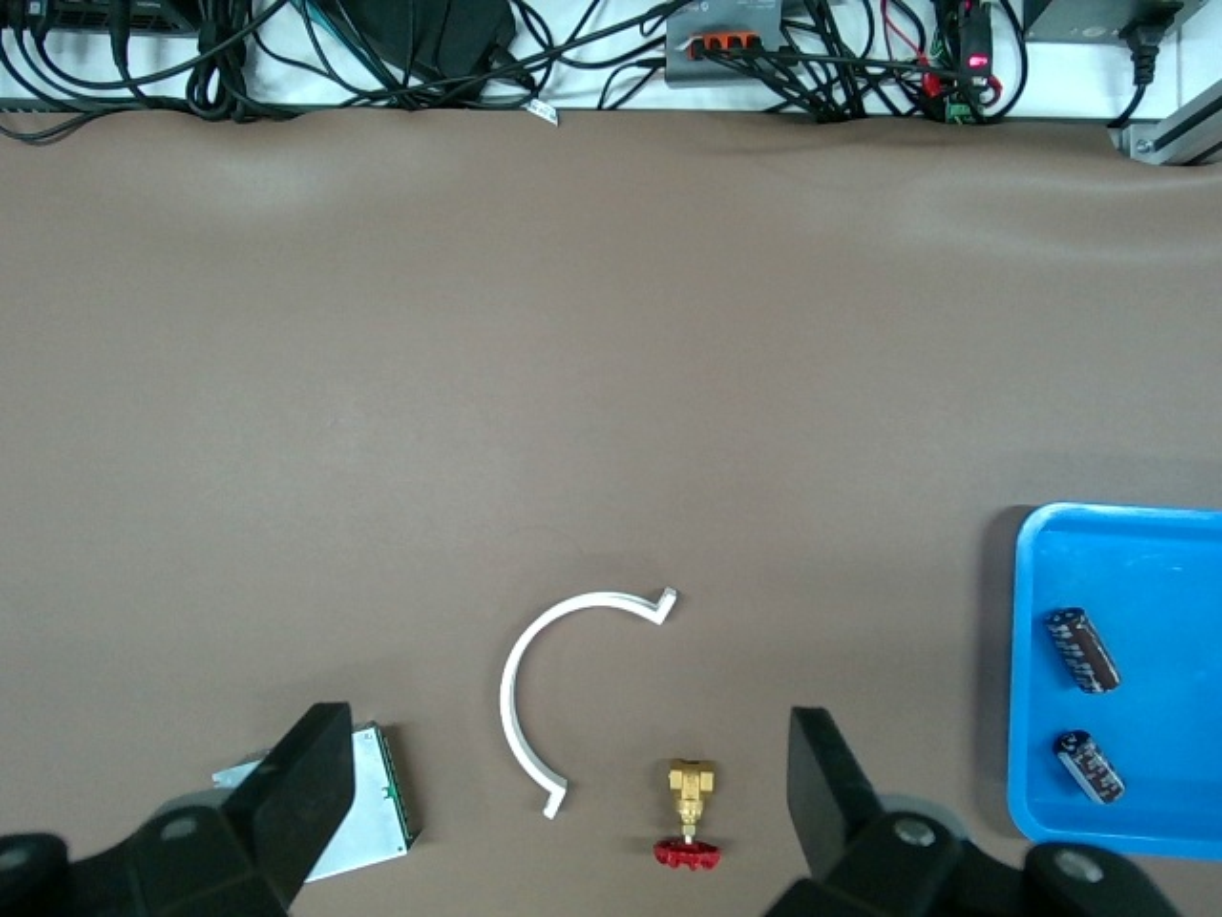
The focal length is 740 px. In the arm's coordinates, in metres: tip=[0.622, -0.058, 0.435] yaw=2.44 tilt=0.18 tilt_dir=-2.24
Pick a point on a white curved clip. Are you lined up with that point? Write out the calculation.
White curved clip: at (596, 600)
Going straight down, the gripper lands at: (609, 598)
Gap right in the image ~ -0.010 m
Gap up in the image ~ -0.002 m
Image right, in the arm's axes = (cos(yaw), sin(yaw)) = (cos(2.44), sin(2.44)) = (-0.764, 0.645)
Image up, in the arm's axes = (-sin(yaw), cos(yaw)) = (-0.645, -0.764)
Move = gap right * image right + gap up * image up = -0.010 * (-0.764, 0.645) + (-0.002) * (-0.645, -0.764) = (0.009, -0.005) m
Goal = tip + move = (0.622, -0.058) + (0.009, -0.005) = (0.631, -0.063) m
Distance to move = sqrt(0.009**2 + (-0.005)**2) = 0.010 m
Lined up (within 0.02 m)? 0.010 < 0.02, so yes
